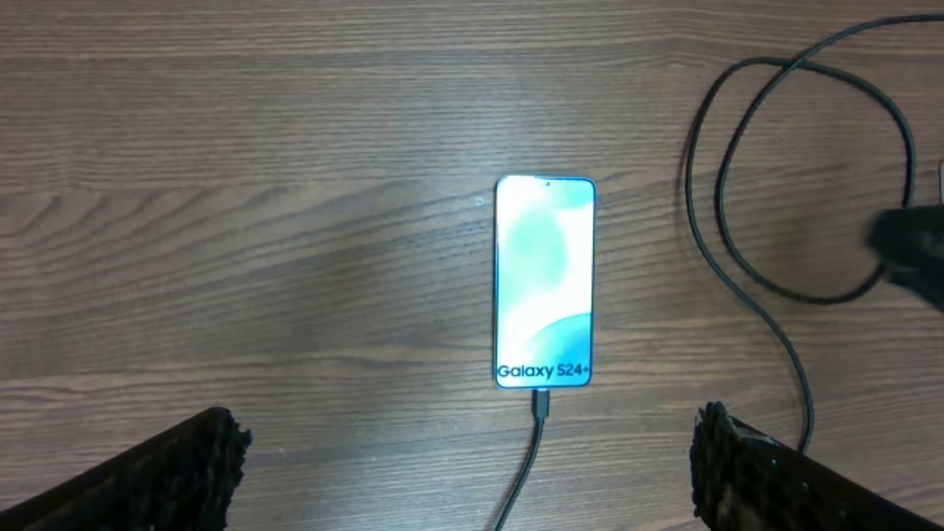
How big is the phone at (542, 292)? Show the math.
Physical span ≈ 15.7 cm
Endpoints: (541, 386), (545, 177)
Span in pixels = √((545 - 541)² + (386 - 177)²) = 209 px
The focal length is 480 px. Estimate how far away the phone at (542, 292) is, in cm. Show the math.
Distance = focal length × physical span / span in pixels = 480 × 15.7 / 209 = 36.1 cm
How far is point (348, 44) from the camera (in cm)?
34.0
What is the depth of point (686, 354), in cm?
38.5
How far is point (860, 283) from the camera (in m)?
0.403
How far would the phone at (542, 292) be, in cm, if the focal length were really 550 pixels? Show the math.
Distance = focal length × physical span / span in pixels = 550 × 15.7 / 209 = 41.3 cm
